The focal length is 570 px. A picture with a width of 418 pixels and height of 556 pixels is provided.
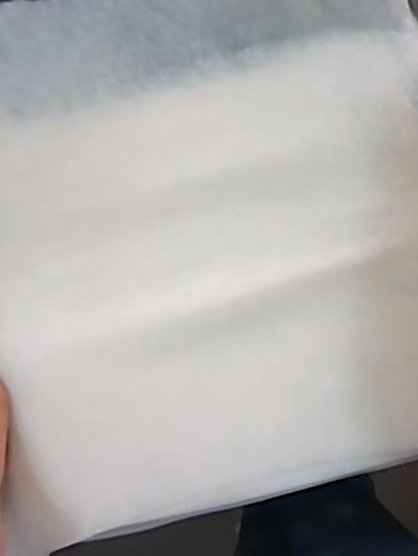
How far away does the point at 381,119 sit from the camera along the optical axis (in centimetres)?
52.6

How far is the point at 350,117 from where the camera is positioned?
1.713 ft

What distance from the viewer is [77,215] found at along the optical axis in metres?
0.54

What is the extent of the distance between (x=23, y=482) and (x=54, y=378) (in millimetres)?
99

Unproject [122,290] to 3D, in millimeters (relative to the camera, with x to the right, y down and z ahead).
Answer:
(-83, 11, 551)

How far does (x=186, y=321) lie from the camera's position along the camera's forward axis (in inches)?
21.84

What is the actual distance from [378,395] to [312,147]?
0.24m

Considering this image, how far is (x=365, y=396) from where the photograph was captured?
0.54 m

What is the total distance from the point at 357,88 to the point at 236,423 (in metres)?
0.34

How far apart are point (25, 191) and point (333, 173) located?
0.29 meters

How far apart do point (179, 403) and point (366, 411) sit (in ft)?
0.57

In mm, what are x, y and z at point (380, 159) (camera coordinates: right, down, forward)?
(164, -115, 533)

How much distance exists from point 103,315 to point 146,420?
10.8 cm

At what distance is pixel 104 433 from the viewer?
0.55 meters

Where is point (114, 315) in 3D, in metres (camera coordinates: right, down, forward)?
(-0.091, 0.034, 0.551)

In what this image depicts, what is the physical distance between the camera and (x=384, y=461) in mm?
531

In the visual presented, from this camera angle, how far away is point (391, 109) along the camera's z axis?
0.53 meters

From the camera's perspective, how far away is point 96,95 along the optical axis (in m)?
0.54
